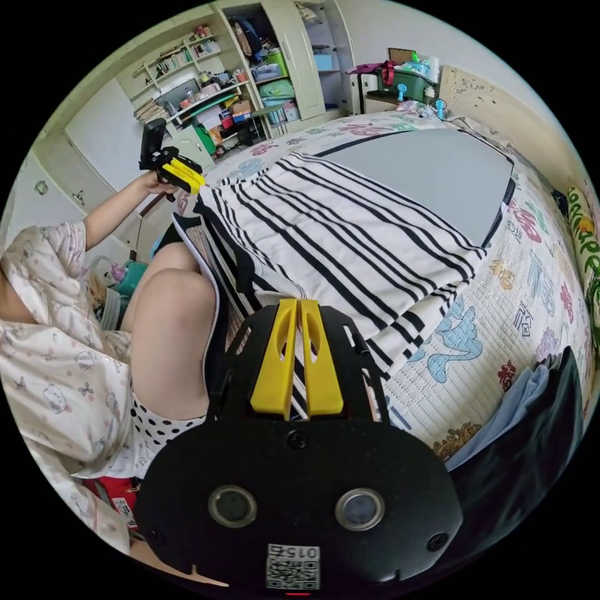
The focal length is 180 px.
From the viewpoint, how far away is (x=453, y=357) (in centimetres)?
28.6

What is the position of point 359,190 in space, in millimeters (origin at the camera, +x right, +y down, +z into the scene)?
(195, -381, 490)

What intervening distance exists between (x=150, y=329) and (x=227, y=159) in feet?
4.199

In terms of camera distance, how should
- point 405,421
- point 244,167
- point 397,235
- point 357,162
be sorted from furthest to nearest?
point 244,167
point 357,162
point 397,235
point 405,421

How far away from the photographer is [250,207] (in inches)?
22.28

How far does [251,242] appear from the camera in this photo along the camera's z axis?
1.575 feet

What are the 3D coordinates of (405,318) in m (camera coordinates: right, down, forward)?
(0.214, 0.024, 0.323)

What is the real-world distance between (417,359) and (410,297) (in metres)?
0.132

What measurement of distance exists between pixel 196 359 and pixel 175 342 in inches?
2.60

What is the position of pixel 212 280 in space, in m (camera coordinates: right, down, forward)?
(-0.236, -0.070, 0.437)

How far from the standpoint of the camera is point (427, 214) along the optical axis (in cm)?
40.3

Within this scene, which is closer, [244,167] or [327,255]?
[327,255]

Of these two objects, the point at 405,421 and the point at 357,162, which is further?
the point at 357,162

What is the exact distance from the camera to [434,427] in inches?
9.83

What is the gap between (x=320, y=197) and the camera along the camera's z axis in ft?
1.672

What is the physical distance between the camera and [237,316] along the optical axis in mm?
422

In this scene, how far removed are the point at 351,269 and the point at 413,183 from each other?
1.490 feet

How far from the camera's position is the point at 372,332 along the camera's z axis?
1.088 feet

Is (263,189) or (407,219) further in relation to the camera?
(263,189)

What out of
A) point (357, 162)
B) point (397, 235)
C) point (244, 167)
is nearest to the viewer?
point (397, 235)

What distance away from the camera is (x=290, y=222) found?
0.491 meters

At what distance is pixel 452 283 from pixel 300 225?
0.426m

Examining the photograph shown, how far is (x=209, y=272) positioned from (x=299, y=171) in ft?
1.783
